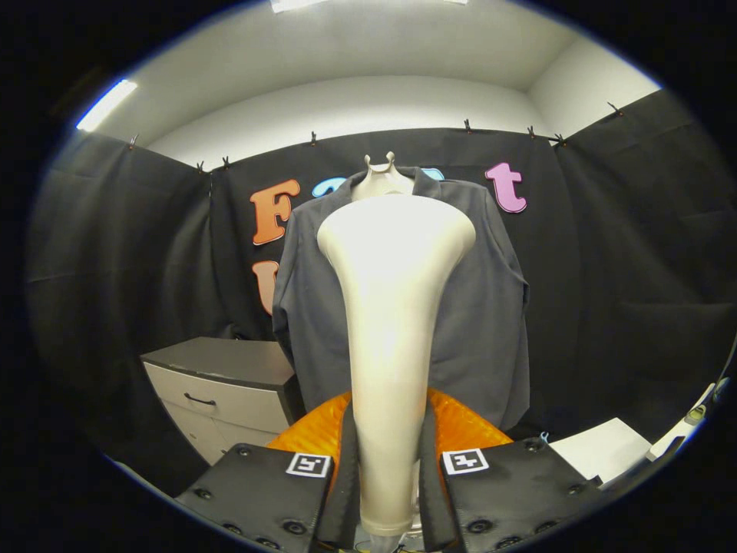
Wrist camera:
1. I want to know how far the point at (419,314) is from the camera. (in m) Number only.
0.117
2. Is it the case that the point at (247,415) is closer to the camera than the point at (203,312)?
Yes.
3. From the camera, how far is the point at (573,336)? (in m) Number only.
0.850
